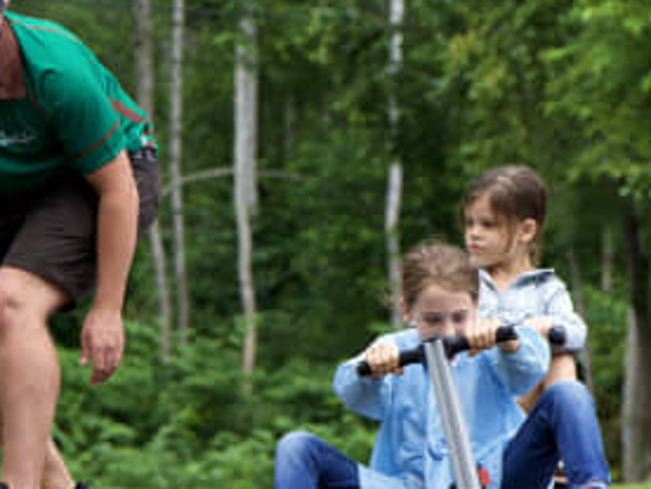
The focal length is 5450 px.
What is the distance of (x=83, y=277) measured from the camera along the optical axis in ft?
55.0

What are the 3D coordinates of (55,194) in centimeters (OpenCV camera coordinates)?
(-83, -15, 1677)

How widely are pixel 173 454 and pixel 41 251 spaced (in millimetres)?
60542

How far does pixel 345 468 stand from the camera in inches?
610

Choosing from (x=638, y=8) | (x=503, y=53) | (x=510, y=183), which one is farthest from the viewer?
(x=503, y=53)

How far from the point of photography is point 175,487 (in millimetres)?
71356

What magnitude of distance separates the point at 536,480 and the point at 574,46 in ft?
136

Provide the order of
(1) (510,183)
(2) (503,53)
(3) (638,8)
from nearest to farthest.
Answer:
(1) (510,183), (3) (638,8), (2) (503,53)

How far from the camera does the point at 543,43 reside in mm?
70712

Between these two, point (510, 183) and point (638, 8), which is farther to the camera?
point (638, 8)

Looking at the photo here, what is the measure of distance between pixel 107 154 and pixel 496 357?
4.88ft

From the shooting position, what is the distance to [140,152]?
56.1ft

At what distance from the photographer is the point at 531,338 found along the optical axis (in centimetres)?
1530

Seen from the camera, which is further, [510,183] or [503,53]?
[503,53]

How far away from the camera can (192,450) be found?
261 feet

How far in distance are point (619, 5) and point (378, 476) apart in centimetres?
3810

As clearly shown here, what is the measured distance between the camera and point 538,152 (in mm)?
72846

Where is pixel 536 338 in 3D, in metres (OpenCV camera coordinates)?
(0.59, 0.27, 15.36)

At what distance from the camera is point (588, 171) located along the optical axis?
68844 millimetres

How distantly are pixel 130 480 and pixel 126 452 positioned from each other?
43 cm

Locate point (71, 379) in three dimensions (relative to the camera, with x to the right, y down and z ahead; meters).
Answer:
(-3.55, 1.88, 76.42)

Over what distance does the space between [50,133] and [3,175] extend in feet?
1.02
